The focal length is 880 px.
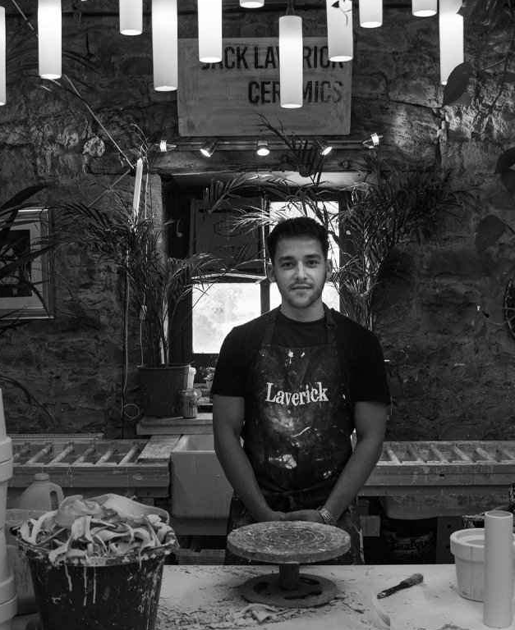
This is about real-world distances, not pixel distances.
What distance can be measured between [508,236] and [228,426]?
7.53ft

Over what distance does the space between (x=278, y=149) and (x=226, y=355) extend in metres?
1.93

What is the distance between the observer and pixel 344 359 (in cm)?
301

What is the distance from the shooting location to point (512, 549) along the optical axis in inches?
75.9

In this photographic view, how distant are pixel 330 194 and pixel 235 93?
0.83 metres

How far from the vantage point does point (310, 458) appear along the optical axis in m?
2.93

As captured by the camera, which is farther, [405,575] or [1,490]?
[405,575]

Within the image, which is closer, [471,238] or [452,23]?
[452,23]

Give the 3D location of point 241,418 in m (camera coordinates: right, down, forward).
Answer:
(-0.05, 0.36, 3.04)

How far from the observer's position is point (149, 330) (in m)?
4.60

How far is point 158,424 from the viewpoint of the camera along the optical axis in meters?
4.50

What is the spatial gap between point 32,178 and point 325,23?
1.80 m

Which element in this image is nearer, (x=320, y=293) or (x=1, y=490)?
(x=1, y=490)

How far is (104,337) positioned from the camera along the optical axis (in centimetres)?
475

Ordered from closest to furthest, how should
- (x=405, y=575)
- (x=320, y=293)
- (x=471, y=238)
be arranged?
(x=405, y=575)
(x=320, y=293)
(x=471, y=238)

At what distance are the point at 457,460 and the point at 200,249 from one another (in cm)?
190

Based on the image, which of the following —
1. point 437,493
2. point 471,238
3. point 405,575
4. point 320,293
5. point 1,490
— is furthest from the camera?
point 471,238

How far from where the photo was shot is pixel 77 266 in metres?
4.75

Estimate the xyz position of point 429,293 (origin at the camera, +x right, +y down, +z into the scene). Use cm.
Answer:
(92, -12, 465)

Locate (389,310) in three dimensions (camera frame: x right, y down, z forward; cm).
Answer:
(71, -2, 467)

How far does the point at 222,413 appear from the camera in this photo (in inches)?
118

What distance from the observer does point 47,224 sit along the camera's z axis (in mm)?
4727

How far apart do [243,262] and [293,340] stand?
1.65 m
